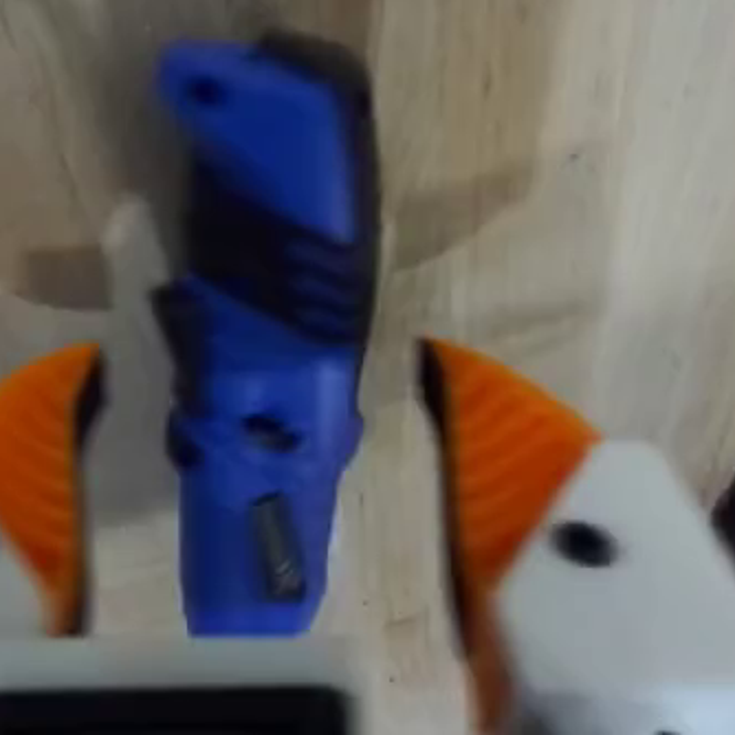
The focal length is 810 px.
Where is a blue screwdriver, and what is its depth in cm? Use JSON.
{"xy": [262, 141], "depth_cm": 17.6}
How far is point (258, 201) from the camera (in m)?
0.179
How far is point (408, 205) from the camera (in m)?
0.219
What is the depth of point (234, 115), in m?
0.175
